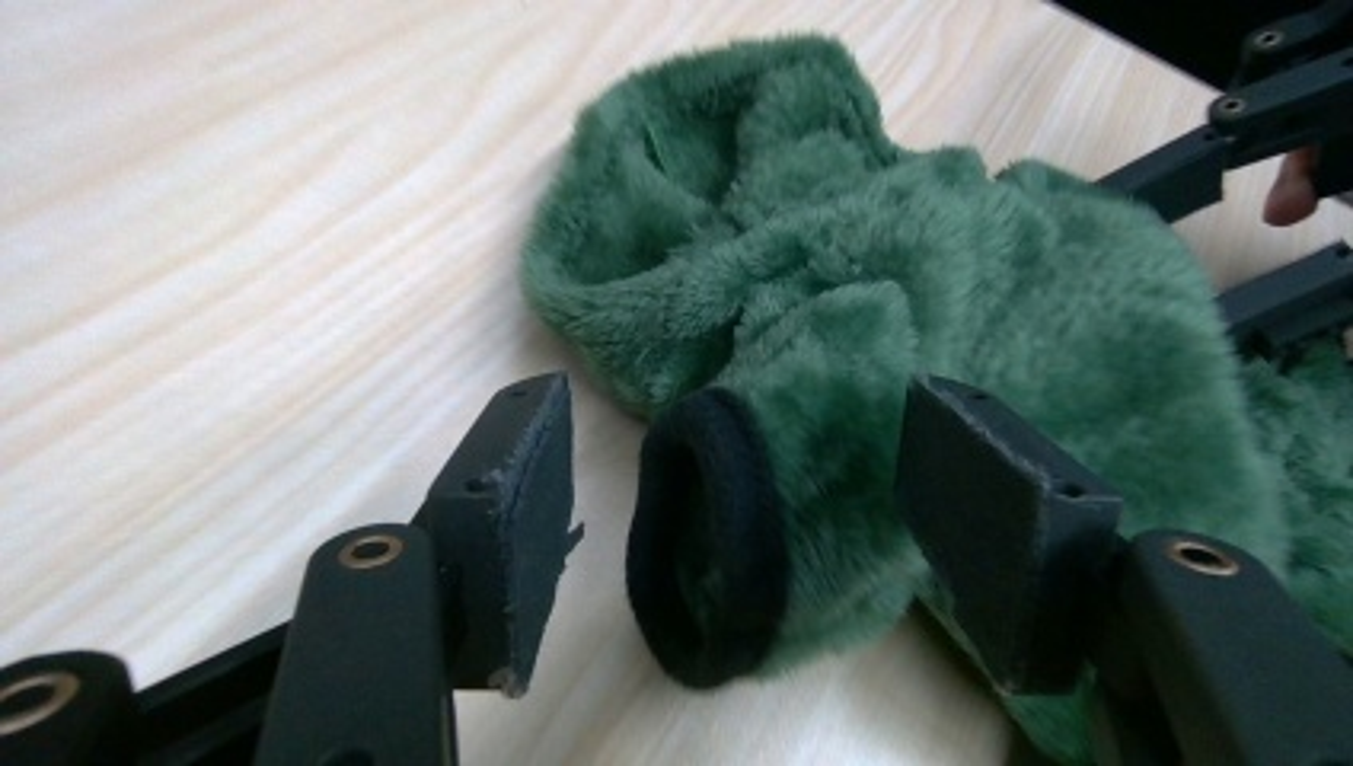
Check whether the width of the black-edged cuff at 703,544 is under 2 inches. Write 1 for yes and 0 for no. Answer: 1
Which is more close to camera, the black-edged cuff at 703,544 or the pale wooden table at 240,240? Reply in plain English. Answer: The nearer to the camera, of the black-edged cuff at 703,544 and the pale wooden table at 240,240, is the black-edged cuff.
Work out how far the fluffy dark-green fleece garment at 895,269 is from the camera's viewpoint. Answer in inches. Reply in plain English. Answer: The distance between the camera and the fluffy dark-green fleece garment at 895,269 comes out to 5.6 inches.
